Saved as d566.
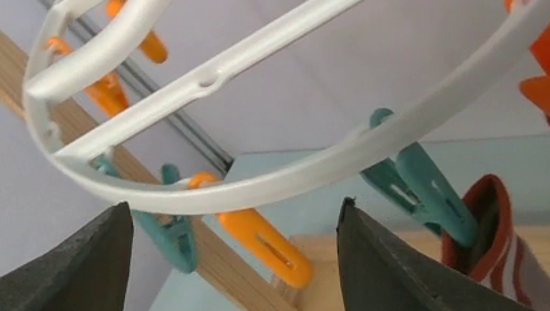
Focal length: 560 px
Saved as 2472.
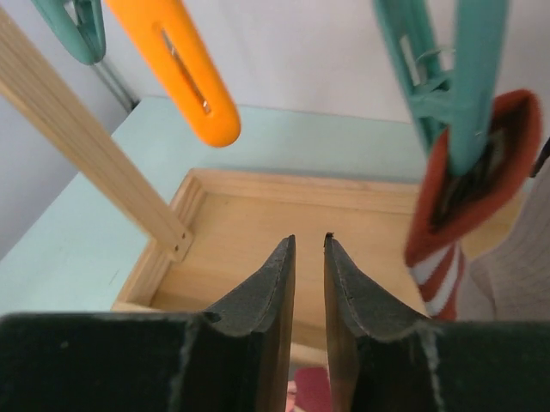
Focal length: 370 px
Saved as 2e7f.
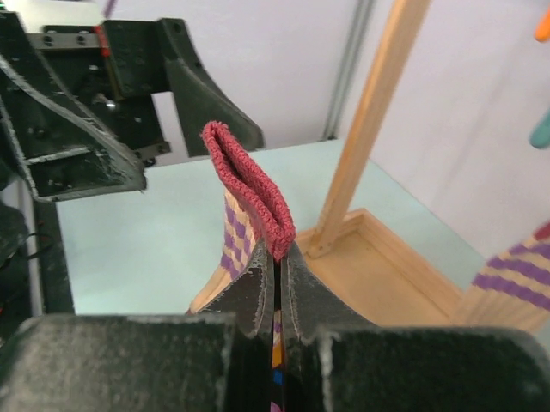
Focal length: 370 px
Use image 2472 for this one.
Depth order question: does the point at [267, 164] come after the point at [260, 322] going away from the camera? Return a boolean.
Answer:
true
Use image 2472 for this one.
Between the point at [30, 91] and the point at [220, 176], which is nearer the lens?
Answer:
point at [30, 91]
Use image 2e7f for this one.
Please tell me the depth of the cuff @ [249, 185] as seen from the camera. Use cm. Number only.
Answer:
13.5
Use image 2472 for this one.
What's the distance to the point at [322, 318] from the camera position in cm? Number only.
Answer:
44.2
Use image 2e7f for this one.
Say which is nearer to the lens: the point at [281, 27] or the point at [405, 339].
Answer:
point at [405, 339]
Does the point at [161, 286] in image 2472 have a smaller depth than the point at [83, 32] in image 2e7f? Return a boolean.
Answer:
false
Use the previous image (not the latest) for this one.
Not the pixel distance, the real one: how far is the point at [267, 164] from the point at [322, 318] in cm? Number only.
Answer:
28.4
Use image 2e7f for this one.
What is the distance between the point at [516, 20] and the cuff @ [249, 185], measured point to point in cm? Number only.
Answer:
66.9
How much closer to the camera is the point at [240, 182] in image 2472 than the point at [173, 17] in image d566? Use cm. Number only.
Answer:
27.7
